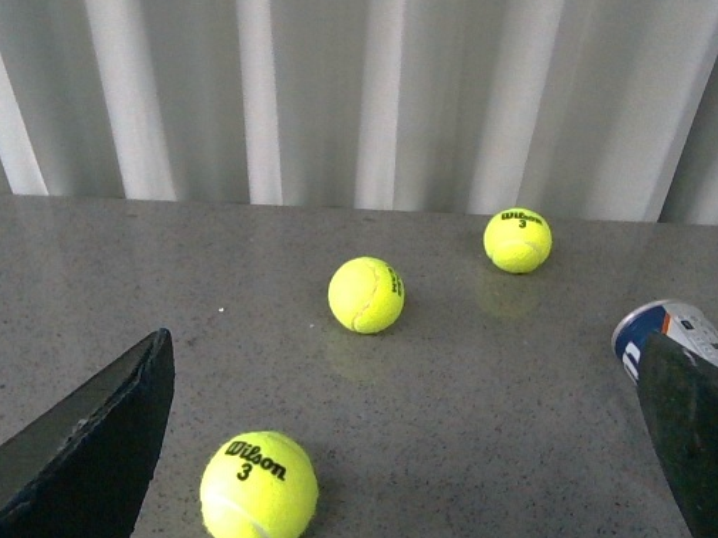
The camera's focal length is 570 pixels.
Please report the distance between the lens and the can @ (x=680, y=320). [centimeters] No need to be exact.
About 42cm.

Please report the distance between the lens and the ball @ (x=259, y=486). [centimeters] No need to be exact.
About 31cm.

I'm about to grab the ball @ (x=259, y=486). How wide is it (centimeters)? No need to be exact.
It measures about 7cm.

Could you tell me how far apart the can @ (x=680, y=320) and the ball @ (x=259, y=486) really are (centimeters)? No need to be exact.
approx 32cm

